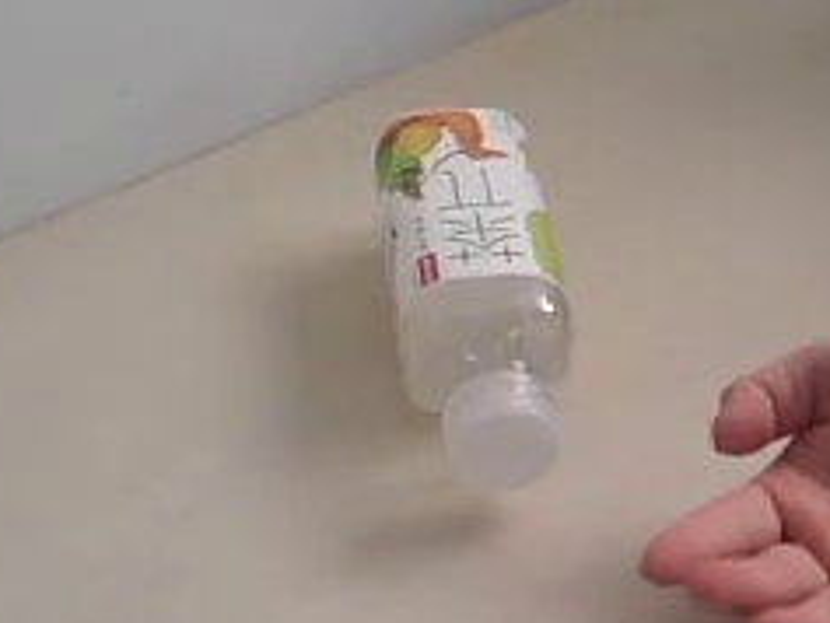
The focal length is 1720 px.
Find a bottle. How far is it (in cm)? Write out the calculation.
Location: (481, 278)
Opposite edges: (394, 310), (561, 288)
Size in pixels = sqrt((561 - 394)^2 + (310 - 288)^2) = 168 px
Actual size ≈ 5.8 cm
Distance = focal length * actual size / size in pixels = 1720 * 5.8 / 168 = 59.4 cm
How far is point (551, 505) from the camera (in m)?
0.593
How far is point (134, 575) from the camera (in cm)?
56.5
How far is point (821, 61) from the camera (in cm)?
84.3
